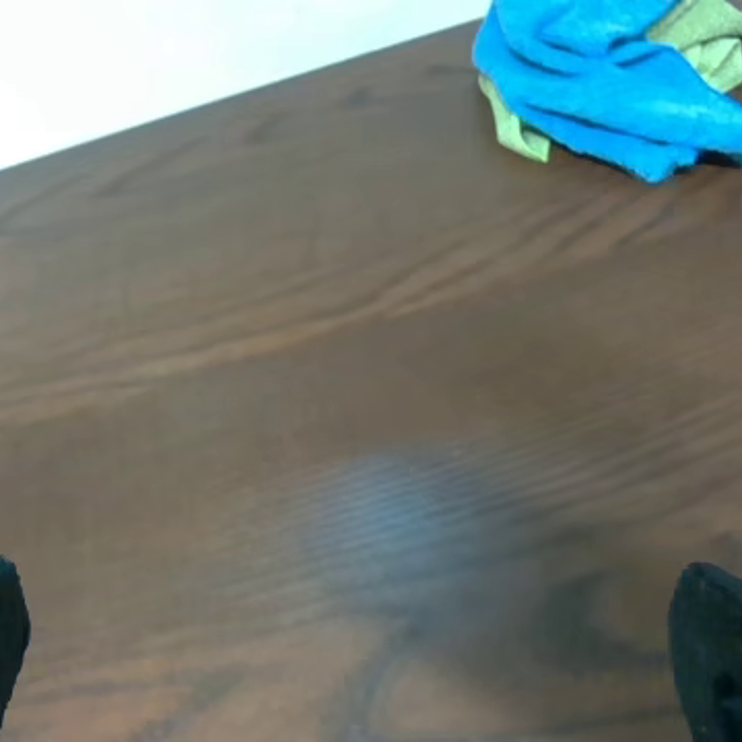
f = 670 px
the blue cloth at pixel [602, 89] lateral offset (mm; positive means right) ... 167
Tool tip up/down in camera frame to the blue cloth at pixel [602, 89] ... up
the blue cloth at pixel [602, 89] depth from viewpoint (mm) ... 428
